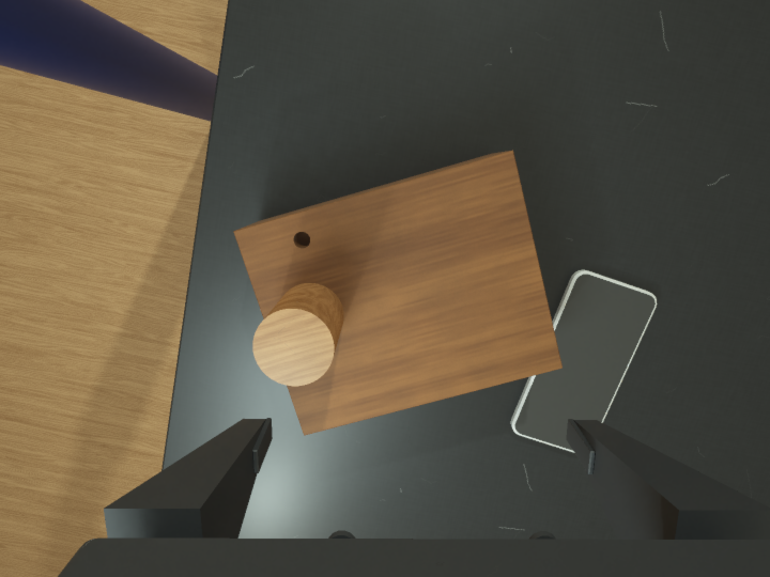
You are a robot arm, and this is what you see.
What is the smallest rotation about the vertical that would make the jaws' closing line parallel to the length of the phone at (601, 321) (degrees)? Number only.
72

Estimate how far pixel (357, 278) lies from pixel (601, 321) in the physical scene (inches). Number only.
8

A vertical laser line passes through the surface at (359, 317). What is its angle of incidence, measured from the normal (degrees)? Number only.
0

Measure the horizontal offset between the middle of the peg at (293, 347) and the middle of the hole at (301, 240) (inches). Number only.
2

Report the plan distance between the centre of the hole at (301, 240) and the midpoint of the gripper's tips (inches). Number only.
3

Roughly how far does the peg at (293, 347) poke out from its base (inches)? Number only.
3

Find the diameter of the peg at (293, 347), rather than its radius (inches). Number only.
2

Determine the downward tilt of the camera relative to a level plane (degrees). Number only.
78

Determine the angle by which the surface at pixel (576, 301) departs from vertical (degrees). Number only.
90

